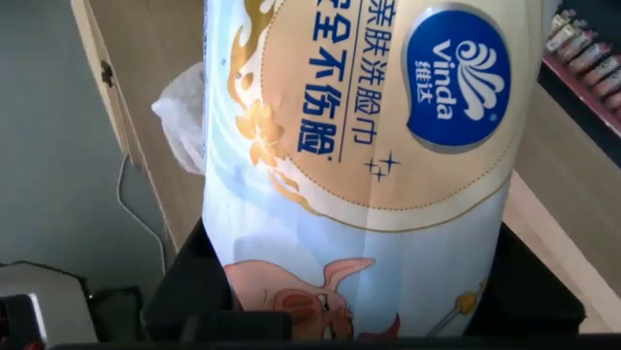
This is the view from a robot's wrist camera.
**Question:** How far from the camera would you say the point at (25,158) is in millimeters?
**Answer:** 1074 mm

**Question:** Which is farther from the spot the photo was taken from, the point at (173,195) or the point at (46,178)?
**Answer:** the point at (46,178)

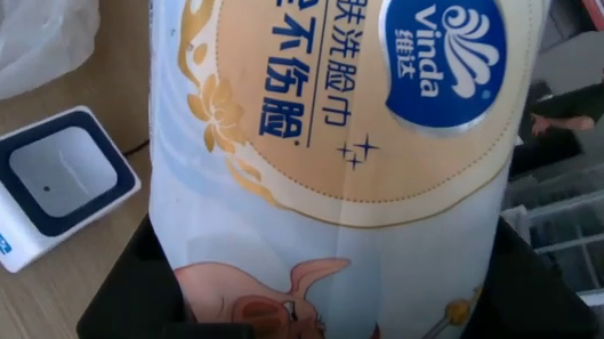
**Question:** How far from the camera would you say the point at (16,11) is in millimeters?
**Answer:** 322 mm

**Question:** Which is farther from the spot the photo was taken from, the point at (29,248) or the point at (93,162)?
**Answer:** the point at (93,162)

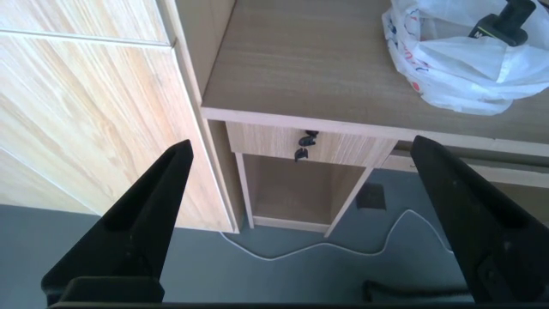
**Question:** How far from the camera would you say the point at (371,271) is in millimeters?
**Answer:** 959 mm

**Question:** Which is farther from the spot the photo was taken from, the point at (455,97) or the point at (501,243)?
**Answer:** the point at (455,97)

